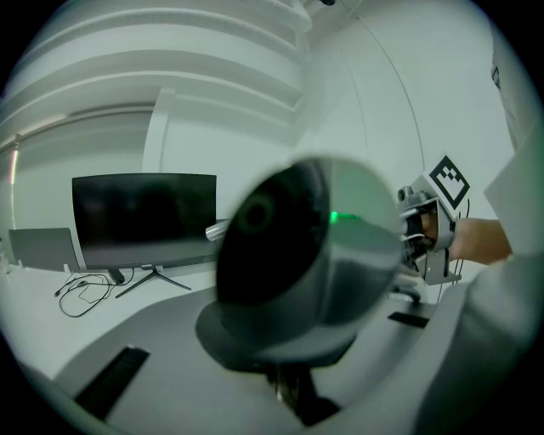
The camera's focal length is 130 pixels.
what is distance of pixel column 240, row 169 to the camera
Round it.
29 inches

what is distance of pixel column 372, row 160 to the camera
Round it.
23 inches

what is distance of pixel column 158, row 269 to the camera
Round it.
19 inches

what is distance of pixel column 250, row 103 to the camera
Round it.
28 inches

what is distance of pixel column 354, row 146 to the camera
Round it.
26 inches

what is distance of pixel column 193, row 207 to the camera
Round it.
18 inches

